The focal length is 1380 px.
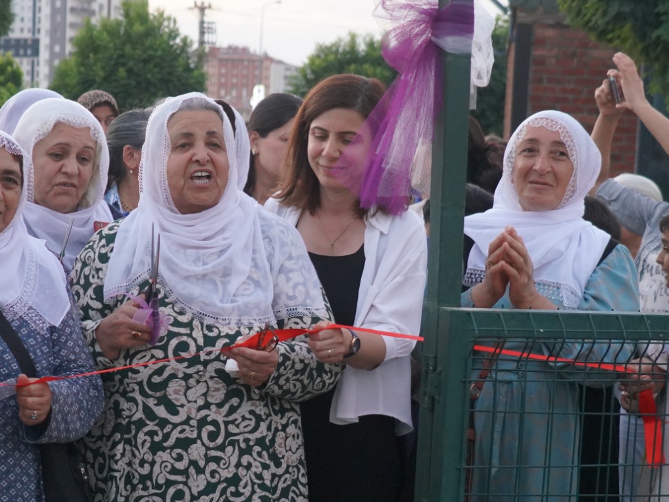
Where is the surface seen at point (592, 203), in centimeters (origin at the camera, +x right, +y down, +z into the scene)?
(81, -15, 441)

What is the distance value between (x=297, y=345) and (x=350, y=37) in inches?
2463

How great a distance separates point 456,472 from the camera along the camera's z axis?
3.08 metres

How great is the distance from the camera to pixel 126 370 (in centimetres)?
335

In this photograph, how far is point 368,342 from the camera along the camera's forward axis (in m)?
3.49

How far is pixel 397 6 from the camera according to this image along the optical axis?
3176mm

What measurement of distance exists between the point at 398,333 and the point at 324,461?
0.40 metres

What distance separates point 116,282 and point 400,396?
2.63 ft

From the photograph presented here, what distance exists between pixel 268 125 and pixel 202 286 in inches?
60.6

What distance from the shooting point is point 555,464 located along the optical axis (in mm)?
3308

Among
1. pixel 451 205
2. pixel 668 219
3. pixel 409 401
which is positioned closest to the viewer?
pixel 451 205

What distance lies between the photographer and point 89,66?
52.9m

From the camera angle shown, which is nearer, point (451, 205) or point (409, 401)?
point (451, 205)

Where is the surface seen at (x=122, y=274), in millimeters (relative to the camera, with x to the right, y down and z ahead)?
(-533, 60, 3456)

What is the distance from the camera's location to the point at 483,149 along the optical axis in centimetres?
478

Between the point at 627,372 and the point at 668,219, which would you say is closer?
the point at 627,372

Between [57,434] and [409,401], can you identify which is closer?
[57,434]

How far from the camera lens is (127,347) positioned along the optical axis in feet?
10.9

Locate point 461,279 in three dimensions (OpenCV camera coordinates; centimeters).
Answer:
(29, 7, 321)

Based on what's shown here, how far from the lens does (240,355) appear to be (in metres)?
3.29

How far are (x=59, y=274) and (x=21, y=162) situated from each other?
0.29 m

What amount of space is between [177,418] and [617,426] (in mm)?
1058

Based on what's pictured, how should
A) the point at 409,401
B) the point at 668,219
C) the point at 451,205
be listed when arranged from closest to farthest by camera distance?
the point at 451,205
the point at 409,401
the point at 668,219
